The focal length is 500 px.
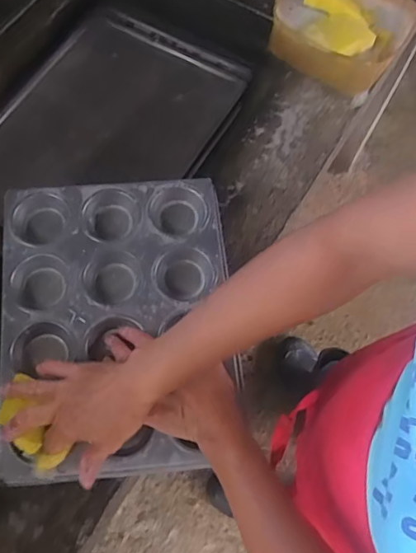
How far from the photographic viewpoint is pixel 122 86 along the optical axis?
0.910 meters

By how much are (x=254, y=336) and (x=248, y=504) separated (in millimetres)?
140

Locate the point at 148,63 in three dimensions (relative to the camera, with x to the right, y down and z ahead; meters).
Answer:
(-0.110, -0.392, 0.915)

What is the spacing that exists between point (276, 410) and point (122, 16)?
3.167 ft

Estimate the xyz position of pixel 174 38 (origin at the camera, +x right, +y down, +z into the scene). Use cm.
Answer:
(-6.5, -45.1, 94.9)

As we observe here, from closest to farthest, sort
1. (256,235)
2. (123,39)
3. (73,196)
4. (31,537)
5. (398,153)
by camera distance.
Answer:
(31,537) < (73,196) < (256,235) < (123,39) < (398,153)

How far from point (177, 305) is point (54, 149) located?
1.490 ft

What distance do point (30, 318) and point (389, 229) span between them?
360 mm

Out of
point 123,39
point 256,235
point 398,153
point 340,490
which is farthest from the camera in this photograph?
point 398,153

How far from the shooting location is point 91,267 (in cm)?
54.1

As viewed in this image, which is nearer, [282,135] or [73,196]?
[73,196]

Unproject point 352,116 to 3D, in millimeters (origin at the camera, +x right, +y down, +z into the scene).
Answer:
(218, -244, 780)

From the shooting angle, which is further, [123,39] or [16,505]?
[123,39]

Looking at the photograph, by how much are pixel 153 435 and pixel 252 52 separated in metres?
0.734

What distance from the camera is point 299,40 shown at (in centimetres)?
75.0

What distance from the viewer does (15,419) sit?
0.434 metres

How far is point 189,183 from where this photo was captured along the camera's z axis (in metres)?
0.587

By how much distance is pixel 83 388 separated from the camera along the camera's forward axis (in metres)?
0.432

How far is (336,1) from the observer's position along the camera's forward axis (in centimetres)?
79.4

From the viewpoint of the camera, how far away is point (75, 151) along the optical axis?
831mm

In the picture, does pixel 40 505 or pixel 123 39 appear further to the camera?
pixel 123 39

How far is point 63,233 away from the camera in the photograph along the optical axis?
555mm

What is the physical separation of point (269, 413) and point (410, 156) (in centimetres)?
101.0
